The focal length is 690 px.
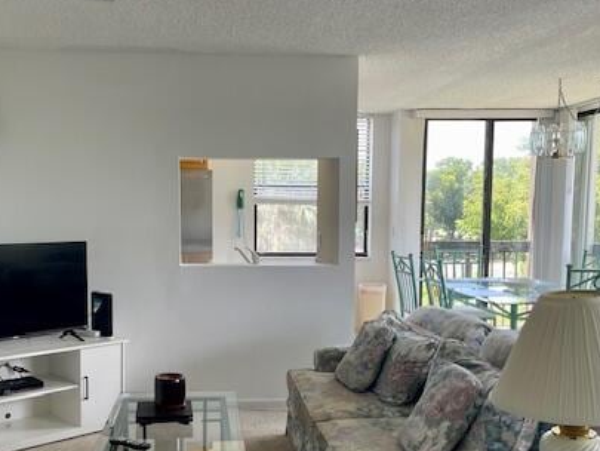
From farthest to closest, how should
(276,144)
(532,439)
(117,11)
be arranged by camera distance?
(276,144)
(117,11)
(532,439)

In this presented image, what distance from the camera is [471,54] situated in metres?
4.81

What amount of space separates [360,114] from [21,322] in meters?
4.72

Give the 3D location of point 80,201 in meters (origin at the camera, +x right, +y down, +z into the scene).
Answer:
(-1.48, -0.17, 4.62)

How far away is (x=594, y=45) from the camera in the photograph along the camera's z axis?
4676mm

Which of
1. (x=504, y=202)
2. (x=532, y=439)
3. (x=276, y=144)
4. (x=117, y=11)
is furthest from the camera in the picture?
(x=504, y=202)

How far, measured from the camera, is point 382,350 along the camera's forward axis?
12.3 feet

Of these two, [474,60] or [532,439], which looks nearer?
[532,439]

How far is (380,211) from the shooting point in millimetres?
7836

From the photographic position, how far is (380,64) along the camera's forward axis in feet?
16.6

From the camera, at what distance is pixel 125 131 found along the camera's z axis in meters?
4.67

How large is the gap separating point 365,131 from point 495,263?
204cm

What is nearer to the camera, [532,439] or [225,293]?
[532,439]

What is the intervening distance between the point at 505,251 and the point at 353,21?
4.55 meters

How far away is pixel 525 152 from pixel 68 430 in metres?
5.66

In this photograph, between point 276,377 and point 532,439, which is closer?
point 532,439

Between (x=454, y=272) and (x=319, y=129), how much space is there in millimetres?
3214

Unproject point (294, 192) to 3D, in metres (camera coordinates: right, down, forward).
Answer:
(-0.07, -0.34, 7.24)

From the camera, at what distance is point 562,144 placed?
214 inches

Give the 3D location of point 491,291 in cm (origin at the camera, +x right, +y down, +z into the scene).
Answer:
(149, 52, 553)

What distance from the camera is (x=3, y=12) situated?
365cm

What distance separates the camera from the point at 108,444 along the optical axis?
2.88 m

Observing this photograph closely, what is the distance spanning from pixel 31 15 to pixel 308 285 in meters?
2.48
